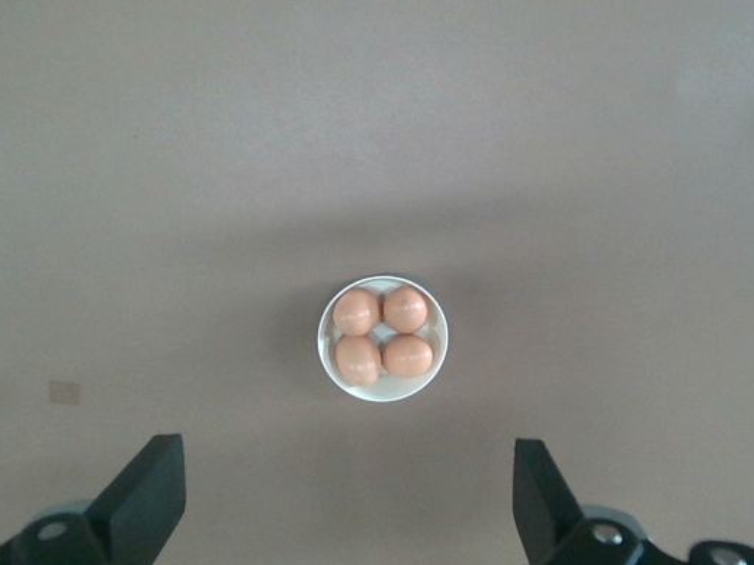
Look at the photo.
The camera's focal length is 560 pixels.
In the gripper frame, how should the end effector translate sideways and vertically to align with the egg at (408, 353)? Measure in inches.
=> 1.2 inches right and 3.1 inches down
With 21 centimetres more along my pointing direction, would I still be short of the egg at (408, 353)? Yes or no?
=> Yes
